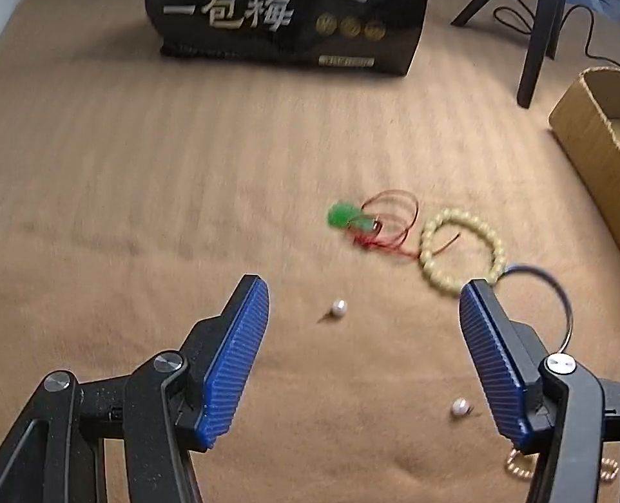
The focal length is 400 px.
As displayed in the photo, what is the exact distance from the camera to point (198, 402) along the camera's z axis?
7.6cm

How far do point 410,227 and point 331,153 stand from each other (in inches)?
3.04

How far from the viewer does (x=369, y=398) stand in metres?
0.204

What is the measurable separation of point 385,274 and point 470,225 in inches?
2.78

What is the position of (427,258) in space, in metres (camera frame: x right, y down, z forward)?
(0.071, 0.005, 0.236)

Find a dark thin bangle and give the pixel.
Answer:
[544,300]

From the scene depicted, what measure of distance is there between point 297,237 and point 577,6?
56.9 cm

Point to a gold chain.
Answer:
(521, 465)

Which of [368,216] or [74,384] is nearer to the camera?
[74,384]

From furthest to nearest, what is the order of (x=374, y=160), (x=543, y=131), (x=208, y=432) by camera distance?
1. (x=543, y=131)
2. (x=374, y=160)
3. (x=208, y=432)

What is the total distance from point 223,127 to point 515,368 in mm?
261

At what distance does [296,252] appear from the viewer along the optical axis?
0.241 meters

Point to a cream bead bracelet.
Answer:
(463, 254)

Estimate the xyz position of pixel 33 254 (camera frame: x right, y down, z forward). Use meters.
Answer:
(-0.194, 0.011, 0.229)

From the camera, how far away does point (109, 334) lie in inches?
8.39

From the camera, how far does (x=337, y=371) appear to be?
21.1 cm

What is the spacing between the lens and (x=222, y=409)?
0.081 m

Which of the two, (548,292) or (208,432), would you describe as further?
(548,292)

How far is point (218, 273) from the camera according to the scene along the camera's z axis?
23.3cm

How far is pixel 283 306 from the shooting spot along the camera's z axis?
0.741ft
